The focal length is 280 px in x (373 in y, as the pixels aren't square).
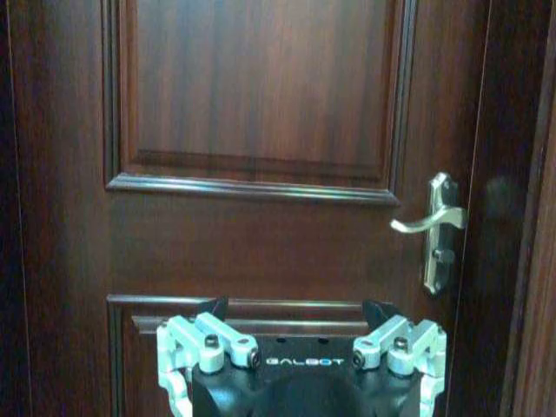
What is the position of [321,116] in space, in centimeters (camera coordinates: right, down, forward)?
(5.8, -10.0, 39.5)

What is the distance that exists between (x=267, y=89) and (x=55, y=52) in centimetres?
26.5

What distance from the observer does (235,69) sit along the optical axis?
37.3cm

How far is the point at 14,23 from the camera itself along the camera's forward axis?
341mm

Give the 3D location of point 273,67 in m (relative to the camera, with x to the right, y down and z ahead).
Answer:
(-0.010, -0.146, 0.378)

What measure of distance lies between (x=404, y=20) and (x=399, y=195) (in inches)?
7.26

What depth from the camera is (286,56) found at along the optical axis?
0.378 m

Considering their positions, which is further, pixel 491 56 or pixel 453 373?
pixel 453 373

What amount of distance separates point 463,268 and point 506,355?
0.101m

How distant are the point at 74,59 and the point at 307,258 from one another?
0.363 meters

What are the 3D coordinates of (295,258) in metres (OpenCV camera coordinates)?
(0.022, 0.052, 0.419)

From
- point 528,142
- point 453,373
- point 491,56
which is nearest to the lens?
point 528,142

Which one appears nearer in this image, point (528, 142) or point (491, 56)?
point (528, 142)

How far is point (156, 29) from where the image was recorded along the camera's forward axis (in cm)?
35.7

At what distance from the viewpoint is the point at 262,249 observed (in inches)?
16.21

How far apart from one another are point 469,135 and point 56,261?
23.60 inches

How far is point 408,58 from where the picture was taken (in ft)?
1.302

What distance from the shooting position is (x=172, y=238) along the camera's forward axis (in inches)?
15.48

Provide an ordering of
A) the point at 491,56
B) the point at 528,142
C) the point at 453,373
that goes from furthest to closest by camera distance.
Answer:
the point at 453,373
the point at 491,56
the point at 528,142

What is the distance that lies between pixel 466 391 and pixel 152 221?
0.504m

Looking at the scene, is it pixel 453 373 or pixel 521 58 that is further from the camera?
pixel 453 373

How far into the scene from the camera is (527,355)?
14.06 inches

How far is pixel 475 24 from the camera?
1.309 ft
